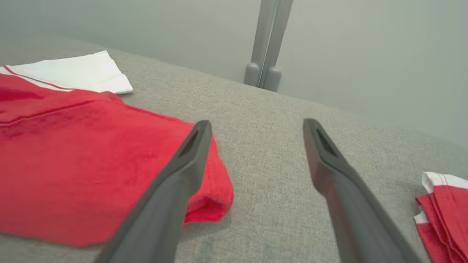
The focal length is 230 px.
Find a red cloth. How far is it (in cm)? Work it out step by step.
Pixel: (58, 161)
Opposite edges: (42, 240), (73, 90)
Span in the image = √((73 − 42)² + (240 − 90)²) = 153 px
True span ≈ 11.7 cm
Depth = focal length × true span / span in the image = 230 × 11.7 / 153 = 17.6 cm
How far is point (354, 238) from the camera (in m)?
0.061
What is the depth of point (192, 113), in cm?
29.4
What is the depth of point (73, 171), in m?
0.164
